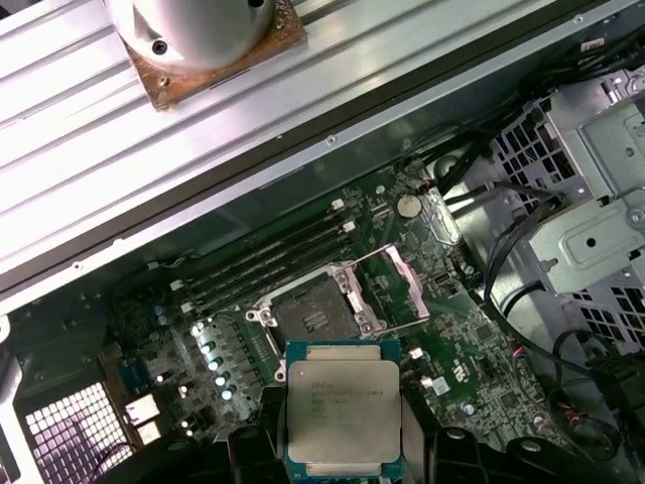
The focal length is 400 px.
The nearer to the camera, of the surface at (295,281) and the cpu cover at (412,286), is the cpu cover at (412,286).
From the look of it, the surface at (62,210) is 36.4 centimeters from the camera.
Of the surface at (258,142) and the surface at (627,222), the one in front from the camera's view is the surface at (627,222).
The surface at (154,462) appears at a camera distance of 9.6 centimeters.
The estimated depth of the surface at (249,331) from the camera is 33.5 centimeters.
The surface at (173,87) appears at a camera distance of 36.4 centimeters.
